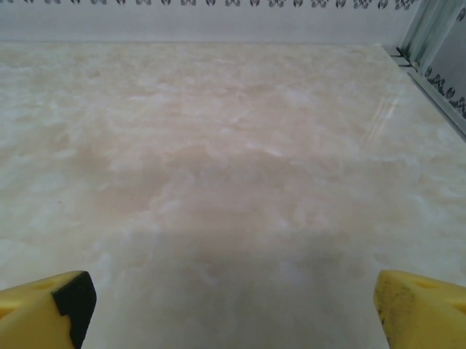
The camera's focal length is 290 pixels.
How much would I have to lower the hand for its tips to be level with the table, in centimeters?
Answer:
~7.6 centimetres
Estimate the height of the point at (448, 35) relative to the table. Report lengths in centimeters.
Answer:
~1.6 centimetres
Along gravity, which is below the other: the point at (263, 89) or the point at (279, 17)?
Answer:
the point at (263, 89)
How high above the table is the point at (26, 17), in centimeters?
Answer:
~1.6 centimetres
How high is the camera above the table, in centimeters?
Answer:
~16.9 centimetres
